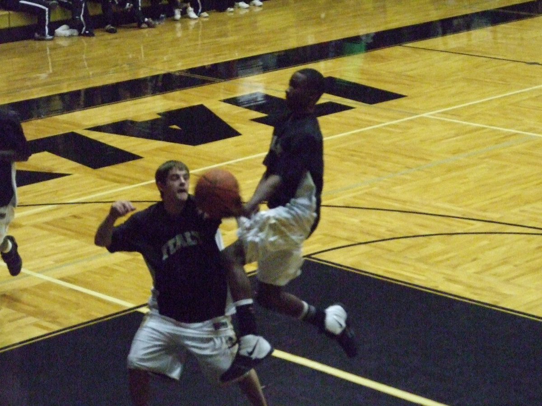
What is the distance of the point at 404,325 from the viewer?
448 inches

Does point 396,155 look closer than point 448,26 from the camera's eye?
Yes

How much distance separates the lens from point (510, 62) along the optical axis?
25.6m

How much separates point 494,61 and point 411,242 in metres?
12.0

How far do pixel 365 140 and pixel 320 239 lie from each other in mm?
5108

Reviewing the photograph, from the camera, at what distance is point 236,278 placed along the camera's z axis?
8.37 m

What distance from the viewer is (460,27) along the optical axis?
30.4 meters

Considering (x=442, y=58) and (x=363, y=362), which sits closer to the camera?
(x=363, y=362)

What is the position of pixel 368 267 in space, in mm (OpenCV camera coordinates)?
(647, 429, 13205)

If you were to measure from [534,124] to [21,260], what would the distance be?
313 inches

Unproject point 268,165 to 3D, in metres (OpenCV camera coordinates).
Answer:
(-0.01, -0.18, 9.67)

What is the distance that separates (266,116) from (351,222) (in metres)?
6.26

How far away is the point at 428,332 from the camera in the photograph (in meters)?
11.2

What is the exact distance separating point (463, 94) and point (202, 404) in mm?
13332

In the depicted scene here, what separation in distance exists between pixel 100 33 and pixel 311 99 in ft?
70.9

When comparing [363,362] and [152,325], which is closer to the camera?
[152,325]

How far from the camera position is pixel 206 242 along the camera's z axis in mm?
8320

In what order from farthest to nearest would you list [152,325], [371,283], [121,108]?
1. [121,108]
2. [371,283]
3. [152,325]

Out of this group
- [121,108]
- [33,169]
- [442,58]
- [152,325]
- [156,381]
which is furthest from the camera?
[442,58]

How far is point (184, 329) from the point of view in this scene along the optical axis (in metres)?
8.24

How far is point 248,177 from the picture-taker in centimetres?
1707

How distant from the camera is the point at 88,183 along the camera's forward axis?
56.1 ft

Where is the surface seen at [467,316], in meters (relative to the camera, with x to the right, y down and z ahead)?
(1.15, 0.66, 11.62)
